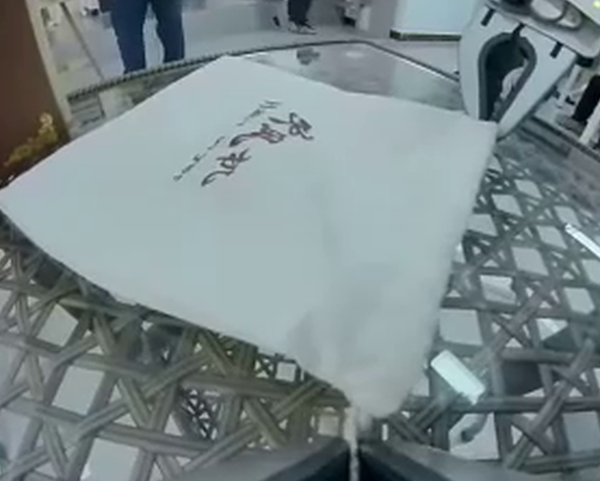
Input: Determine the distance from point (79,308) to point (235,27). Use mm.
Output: 4454mm.
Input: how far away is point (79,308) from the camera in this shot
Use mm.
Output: 153mm.
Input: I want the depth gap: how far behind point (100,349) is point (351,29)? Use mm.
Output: 3553mm.
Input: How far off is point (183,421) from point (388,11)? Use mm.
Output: 4381mm.
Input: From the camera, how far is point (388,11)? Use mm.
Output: 3371mm.
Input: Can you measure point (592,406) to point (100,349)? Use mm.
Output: 239mm.
